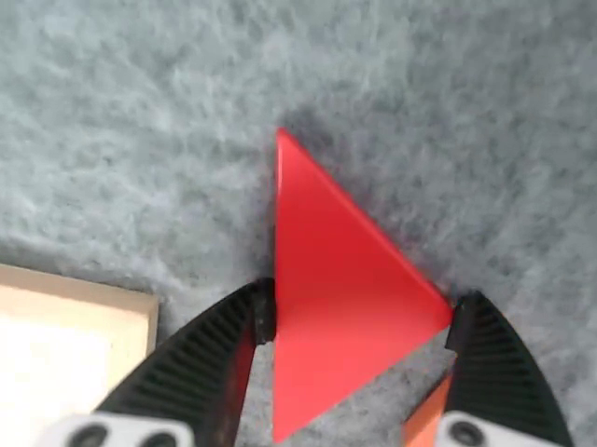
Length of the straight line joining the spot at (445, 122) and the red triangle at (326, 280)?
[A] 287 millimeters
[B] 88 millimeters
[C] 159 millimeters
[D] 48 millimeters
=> D
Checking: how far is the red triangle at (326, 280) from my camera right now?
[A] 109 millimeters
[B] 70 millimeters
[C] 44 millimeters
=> A
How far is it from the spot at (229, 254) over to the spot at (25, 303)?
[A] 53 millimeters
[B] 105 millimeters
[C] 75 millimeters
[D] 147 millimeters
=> A
